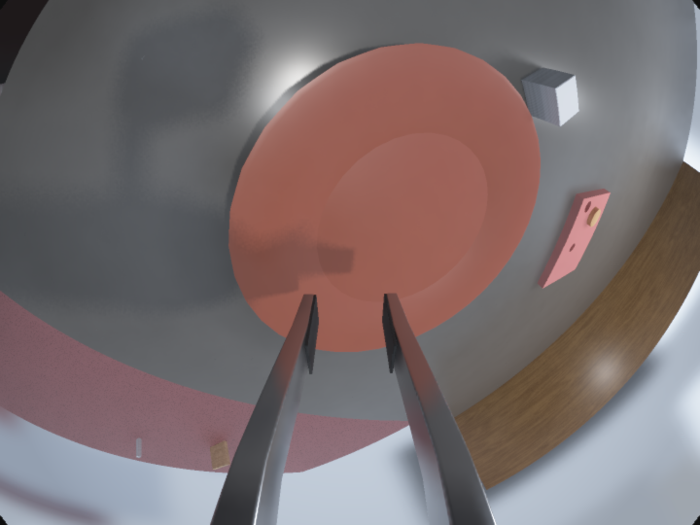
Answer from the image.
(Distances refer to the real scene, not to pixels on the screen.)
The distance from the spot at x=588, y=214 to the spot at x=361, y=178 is 0.321 meters.
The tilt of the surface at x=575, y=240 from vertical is 88 degrees.
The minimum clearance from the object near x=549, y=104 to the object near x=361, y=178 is 0.014 meters.
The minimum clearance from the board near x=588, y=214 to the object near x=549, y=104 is 0.147 meters.
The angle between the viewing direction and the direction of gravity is 43 degrees.
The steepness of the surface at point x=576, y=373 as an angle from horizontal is 90 degrees.
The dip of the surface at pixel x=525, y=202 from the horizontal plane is 13 degrees.
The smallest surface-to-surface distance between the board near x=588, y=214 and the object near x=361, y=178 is 0.122 meters.
